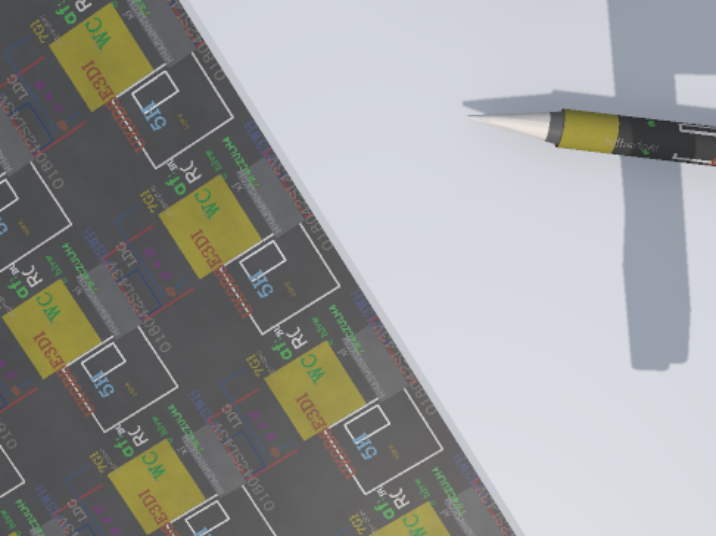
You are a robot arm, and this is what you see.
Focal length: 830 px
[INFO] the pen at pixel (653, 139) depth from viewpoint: 176 mm
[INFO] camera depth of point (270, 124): 186 mm
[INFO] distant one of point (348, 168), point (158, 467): Point (158, 467)
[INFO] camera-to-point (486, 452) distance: 191 mm
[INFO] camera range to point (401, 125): 185 mm
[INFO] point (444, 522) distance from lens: 907 mm
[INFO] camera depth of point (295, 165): 186 mm
